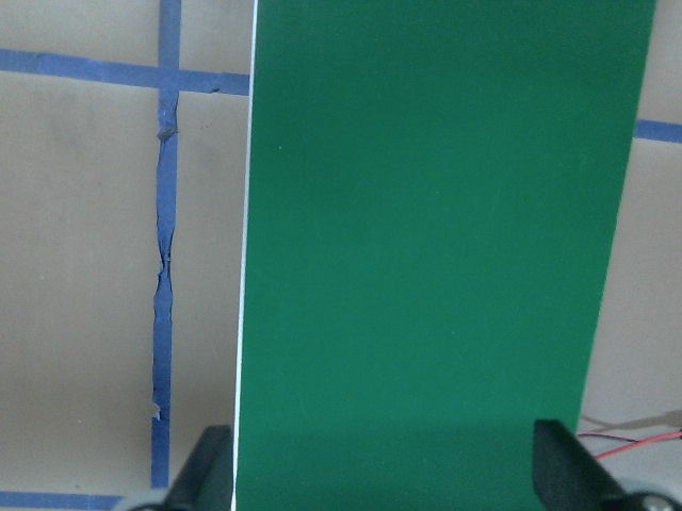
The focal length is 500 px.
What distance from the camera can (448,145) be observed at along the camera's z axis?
19.2cm

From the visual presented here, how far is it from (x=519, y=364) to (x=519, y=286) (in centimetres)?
3.4

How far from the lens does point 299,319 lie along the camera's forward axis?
200mm

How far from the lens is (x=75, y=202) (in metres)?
0.25

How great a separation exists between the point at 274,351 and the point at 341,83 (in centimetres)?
10.8

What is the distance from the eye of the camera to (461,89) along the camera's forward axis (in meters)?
0.19

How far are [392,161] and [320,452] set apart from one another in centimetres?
12.7

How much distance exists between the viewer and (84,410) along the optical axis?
0.906 ft

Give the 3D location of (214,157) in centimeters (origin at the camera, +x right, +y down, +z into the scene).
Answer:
(-6.6, -5.1, 25.5)

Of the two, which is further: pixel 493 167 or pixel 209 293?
pixel 209 293

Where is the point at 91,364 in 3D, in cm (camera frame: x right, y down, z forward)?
(-13.8, 6.0, 27.1)

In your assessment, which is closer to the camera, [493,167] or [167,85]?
[493,167]

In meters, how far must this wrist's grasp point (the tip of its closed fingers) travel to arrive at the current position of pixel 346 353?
0.05

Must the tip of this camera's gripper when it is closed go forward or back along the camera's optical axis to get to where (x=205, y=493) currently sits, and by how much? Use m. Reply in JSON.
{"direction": "back", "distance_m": 0.043}

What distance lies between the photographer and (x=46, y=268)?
259 mm

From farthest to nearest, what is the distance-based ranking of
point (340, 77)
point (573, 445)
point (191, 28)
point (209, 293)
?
point (209, 293) → point (191, 28) → point (340, 77) → point (573, 445)

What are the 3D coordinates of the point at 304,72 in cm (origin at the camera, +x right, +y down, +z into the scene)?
(-1.4, -6.7, 18.2)

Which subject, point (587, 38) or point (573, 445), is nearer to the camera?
point (573, 445)

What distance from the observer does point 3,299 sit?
0.855 feet

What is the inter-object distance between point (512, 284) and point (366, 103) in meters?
0.09

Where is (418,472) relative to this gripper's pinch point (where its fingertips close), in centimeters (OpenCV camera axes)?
(2.1, 3.8, 5.9)

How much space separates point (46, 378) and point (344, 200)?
0.20 meters

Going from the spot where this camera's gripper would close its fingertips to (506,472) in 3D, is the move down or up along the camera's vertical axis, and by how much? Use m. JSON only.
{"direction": "down", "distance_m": 0.039}

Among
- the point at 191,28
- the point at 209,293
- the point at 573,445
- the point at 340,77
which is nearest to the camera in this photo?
the point at 573,445

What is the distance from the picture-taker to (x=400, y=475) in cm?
21.9

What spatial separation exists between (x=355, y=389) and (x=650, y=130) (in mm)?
213

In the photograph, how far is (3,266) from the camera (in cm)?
25.7
